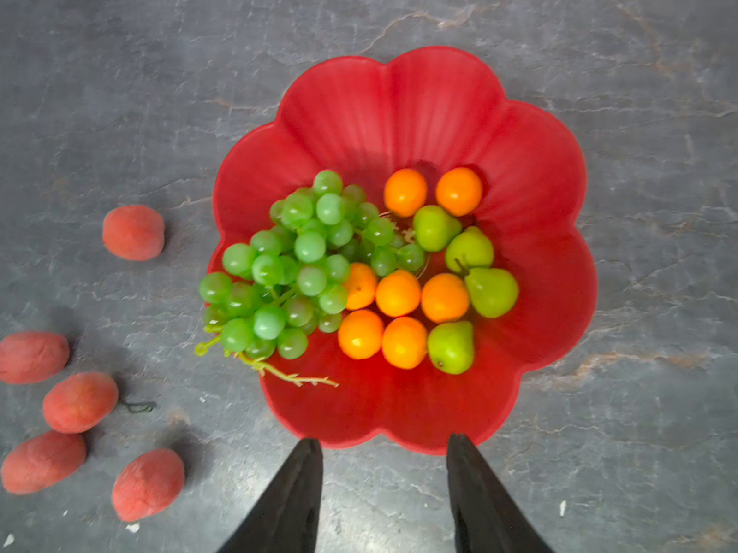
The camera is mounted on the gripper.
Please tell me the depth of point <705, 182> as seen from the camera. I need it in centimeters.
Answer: 21.3 cm
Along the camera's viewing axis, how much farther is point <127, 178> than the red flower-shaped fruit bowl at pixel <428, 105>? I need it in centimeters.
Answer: 8.4 cm
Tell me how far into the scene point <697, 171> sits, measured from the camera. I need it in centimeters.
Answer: 21.5 cm
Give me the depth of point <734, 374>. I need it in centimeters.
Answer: 19.3 cm
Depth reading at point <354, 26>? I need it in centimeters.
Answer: 28.8 cm
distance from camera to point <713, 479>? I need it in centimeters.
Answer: 18.7 cm
